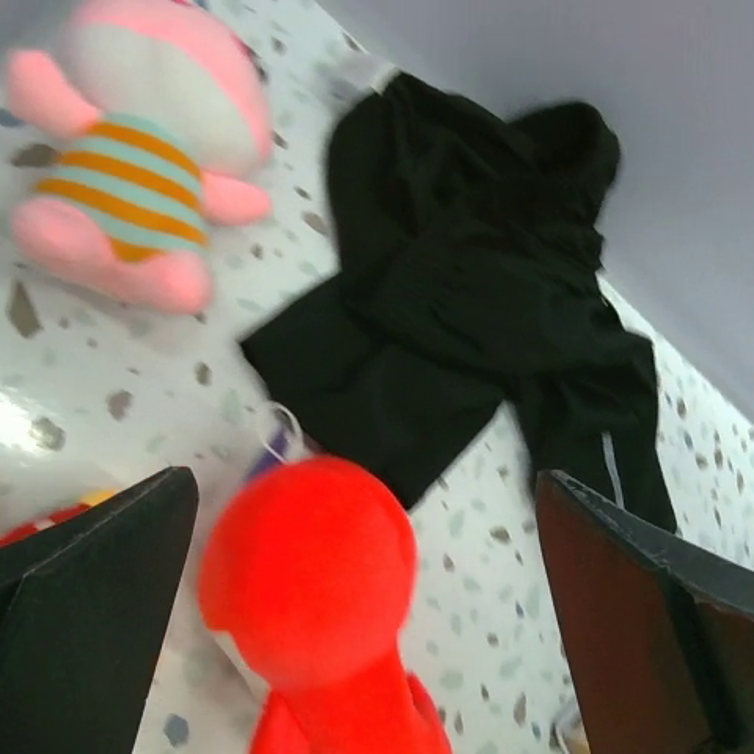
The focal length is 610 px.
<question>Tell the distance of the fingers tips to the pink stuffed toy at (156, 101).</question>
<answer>about 25.3 centimeters</answer>
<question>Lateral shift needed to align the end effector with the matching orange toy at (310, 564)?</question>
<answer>left 3.2 centimeters</answer>
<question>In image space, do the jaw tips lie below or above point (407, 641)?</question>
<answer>above</answer>
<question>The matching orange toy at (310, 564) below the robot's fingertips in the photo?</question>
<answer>yep</answer>
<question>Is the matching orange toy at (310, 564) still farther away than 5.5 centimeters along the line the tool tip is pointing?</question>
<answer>nope</answer>
